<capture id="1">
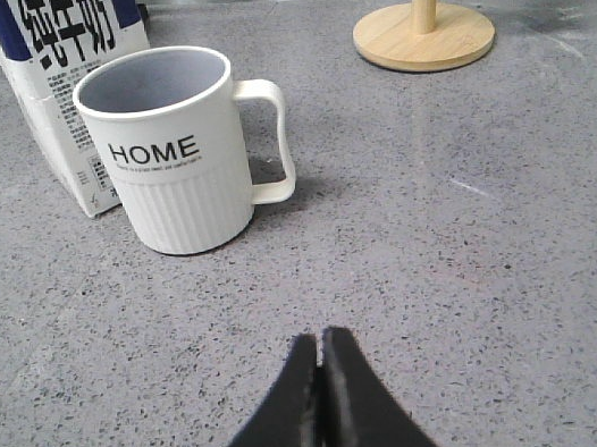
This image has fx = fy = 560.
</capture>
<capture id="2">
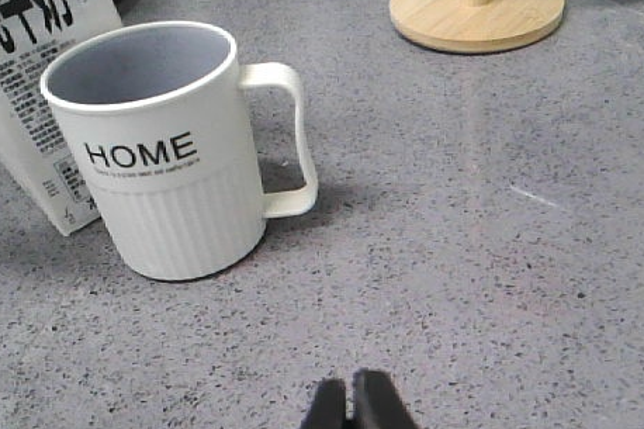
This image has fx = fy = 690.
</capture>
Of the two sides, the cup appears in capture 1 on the left.
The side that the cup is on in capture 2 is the left.
